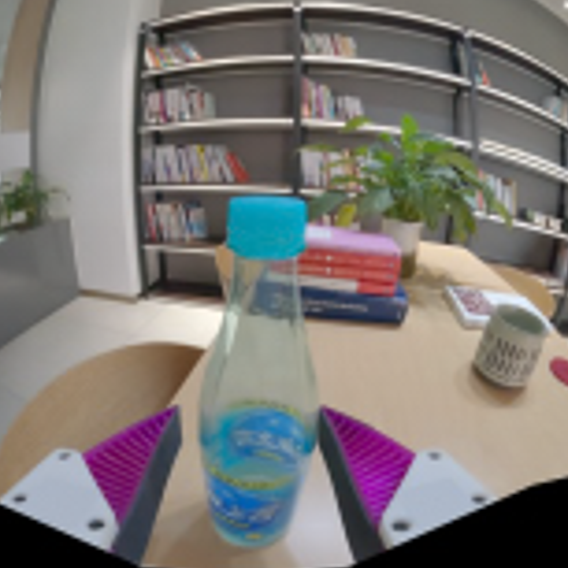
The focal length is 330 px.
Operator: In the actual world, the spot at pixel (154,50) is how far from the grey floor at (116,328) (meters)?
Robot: 1.97 metres.
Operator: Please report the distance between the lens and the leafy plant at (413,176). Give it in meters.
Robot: 0.60 metres.
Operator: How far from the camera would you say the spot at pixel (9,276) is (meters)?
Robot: 1.52 metres.
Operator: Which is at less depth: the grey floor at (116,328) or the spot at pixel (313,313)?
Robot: The spot at pixel (313,313).
